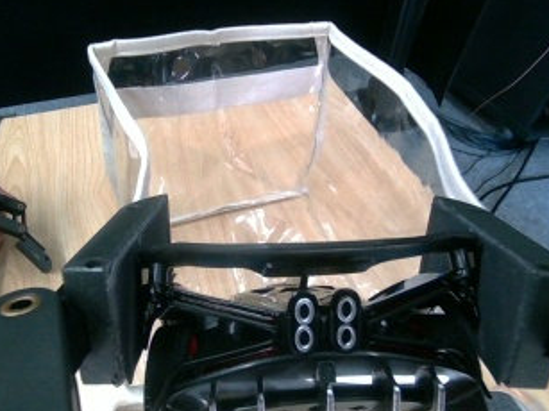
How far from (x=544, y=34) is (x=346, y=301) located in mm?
1550

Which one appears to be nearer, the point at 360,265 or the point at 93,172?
the point at 360,265

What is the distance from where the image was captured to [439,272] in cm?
9.1

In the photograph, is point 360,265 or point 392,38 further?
point 392,38

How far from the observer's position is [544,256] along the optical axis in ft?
0.244

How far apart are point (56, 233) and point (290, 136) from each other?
31.5 cm

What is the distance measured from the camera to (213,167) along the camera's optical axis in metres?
0.490

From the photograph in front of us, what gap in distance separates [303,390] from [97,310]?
1.59 inches

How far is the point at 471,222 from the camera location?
0.089m

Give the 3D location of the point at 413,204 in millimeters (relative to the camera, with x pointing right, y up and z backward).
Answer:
(163, 1, -462)

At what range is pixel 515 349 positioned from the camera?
0.245ft

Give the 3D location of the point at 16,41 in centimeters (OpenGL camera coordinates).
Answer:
(-79.8, 50.8, -116.3)

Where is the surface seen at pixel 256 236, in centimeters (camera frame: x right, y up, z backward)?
(-2.0, -3.4, -41.9)

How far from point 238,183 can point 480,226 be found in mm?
398

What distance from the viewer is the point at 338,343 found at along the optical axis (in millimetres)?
73

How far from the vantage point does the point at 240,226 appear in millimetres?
428

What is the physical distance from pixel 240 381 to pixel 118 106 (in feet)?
0.604

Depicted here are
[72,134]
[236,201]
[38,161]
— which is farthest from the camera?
[72,134]

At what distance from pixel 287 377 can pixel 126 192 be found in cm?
30.5

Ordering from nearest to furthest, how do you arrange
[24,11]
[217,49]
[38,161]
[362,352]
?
[362,352] → [217,49] → [38,161] → [24,11]

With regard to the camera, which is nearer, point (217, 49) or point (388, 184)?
point (217, 49)

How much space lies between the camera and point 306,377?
0.073 m

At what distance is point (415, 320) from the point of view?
0.084m
